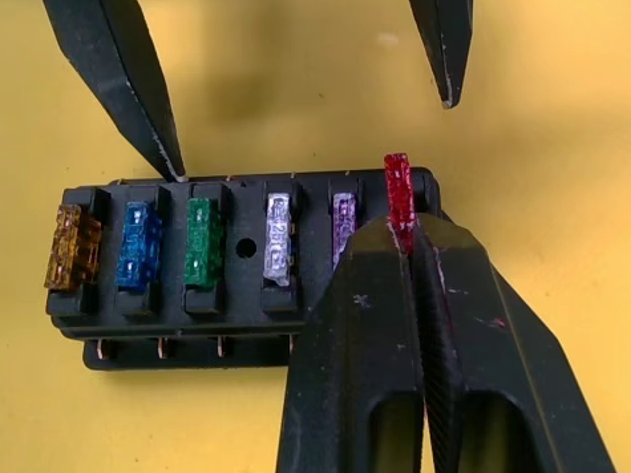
If a cursor that belongs on the blue fuse located at 138,261 sat on the tiny red blade fuse located at 399,176 instead, which way would it be off, left or right?

right

For an arm entering from the left edge of the camera's view, which of the purple fuse located at 343,201 or the blue fuse located at 138,261 is first in line?

the blue fuse

